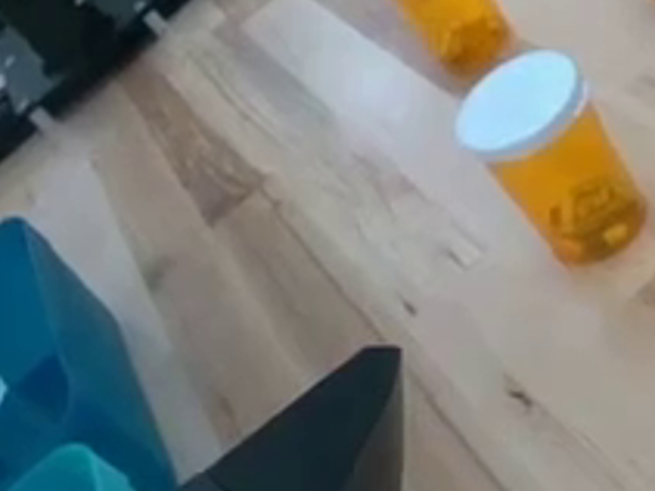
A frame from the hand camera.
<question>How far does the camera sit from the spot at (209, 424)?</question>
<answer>Close to 434 mm.</answer>
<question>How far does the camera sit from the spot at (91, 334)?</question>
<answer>Close to 468 mm.</answer>
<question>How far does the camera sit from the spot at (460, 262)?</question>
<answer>Close to 402 mm.</answer>
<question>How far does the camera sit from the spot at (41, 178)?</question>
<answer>Close to 736 mm.</answer>
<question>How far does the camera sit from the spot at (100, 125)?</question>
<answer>Close to 736 mm.</answer>
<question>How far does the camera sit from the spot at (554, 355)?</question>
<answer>Close to 341 mm.</answer>
